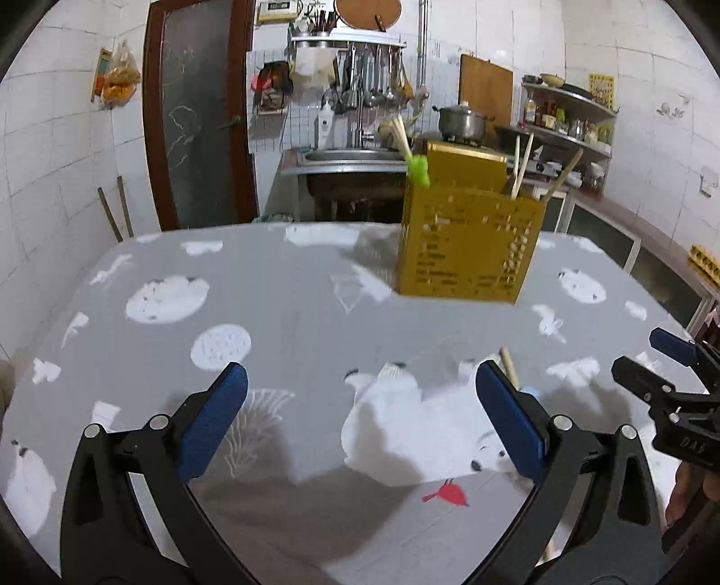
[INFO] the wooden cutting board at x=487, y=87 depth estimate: 128.2cm
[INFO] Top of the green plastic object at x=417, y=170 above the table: 14.7cm
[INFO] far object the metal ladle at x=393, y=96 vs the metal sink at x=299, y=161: The metal ladle
